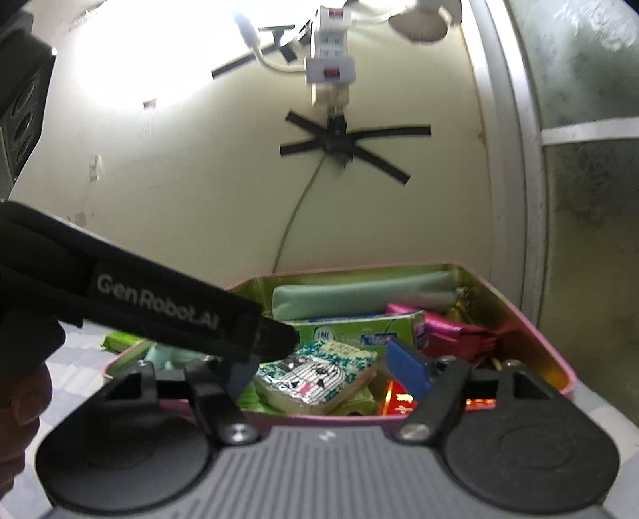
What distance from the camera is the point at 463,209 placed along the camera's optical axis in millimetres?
441

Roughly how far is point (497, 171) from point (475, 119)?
0.10 metres

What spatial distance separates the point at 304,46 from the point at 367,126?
6.78 inches

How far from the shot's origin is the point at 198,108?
1.289 ft

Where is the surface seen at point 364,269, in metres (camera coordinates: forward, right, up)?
(0.414, 0.052, 0.007)

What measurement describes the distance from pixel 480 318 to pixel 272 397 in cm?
23.0

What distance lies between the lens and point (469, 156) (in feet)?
1.38

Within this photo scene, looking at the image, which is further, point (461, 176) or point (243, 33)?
point (461, 176)

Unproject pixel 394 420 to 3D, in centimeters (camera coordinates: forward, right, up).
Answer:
(10.6, 2.7, -5.8)

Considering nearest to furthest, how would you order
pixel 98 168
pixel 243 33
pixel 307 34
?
pixel 243 33
pixel 307 34
pixel 98 168

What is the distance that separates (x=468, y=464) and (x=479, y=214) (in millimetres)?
479

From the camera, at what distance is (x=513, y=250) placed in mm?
422

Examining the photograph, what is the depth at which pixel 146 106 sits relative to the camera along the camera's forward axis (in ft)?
1.26

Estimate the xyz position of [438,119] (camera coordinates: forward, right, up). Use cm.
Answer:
(40.6, 17.8, 24.7)

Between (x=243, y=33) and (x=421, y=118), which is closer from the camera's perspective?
(x=243, y=33)

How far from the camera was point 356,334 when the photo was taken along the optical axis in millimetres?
233

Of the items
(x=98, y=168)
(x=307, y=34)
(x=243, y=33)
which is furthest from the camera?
(x=98, y=168)

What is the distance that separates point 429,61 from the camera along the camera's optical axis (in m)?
0.38

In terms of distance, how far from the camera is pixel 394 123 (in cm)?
40.9

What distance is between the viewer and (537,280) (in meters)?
0.39

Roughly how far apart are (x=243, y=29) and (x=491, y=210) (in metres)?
0.48

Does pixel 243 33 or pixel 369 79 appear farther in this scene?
pixel 369 79

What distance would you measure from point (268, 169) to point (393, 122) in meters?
0.20
